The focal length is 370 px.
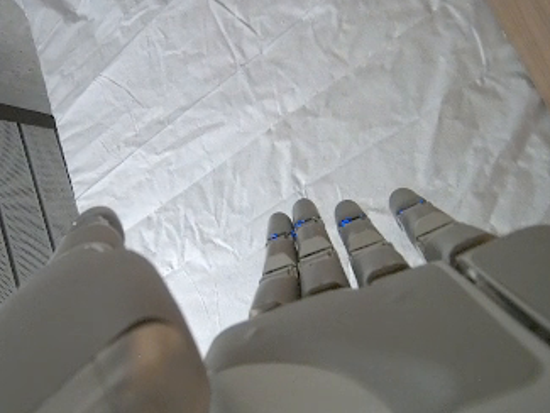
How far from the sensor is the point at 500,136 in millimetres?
551

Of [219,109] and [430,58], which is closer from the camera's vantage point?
[430,58]

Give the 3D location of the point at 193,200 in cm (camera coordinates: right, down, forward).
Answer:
(-15.9, -1.1, 70.3)

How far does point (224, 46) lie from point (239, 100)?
10.2 centimetres

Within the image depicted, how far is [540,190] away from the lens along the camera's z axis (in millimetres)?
536

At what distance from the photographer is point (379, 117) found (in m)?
0.596

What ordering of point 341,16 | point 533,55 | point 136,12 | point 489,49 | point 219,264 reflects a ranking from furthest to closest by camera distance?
point 136,12 > point 219,264 > point 341,16 > point 489,49 > point 533,55

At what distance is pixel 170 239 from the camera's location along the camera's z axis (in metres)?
0.716

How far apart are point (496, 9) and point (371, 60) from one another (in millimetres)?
162

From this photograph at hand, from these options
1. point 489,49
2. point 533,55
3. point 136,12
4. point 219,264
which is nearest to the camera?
point 533,55

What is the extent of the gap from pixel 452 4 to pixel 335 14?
16.3cm

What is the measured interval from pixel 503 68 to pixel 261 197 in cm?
38.1

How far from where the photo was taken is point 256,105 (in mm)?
661

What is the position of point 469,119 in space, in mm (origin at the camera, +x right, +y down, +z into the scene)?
(265, -112, 561)

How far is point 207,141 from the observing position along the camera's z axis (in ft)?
2.277

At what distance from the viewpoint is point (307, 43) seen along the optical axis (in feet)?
2.074

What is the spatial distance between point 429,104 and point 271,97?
0.243 m

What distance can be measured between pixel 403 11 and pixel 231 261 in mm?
458

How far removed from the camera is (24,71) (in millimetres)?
1458

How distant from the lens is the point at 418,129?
578 mm

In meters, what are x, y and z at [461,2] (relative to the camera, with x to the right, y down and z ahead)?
(0.259, -0.268, 0.570)

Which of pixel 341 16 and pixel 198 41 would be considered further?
pixel 198 41

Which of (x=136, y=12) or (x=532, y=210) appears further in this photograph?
(x=136, y=12)
